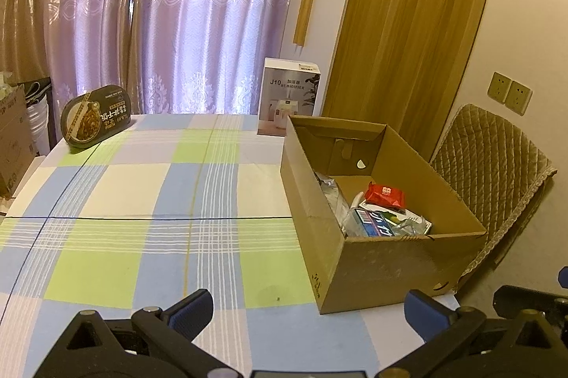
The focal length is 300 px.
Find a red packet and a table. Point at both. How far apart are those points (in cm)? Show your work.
Red packet: at (384, 195), depth ≈ 45.6 cm
Table: at (118, 214), depth ≈ 41.8 cm
Offset across the image ≈ 44.0 cm
Depth offset = 45.6 − 41.8 = 3.8 cm
Straight-line distance = √(offset across the image² + depth offset²) = √(44.0² + 3.8²) = 44.2 cm
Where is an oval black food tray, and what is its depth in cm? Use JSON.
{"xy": [96, 114], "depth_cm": 53.7}
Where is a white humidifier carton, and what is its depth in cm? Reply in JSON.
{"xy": [289, 96], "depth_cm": 65.8}
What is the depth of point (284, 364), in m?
0.299
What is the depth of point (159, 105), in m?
1.411
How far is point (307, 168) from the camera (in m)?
0.384
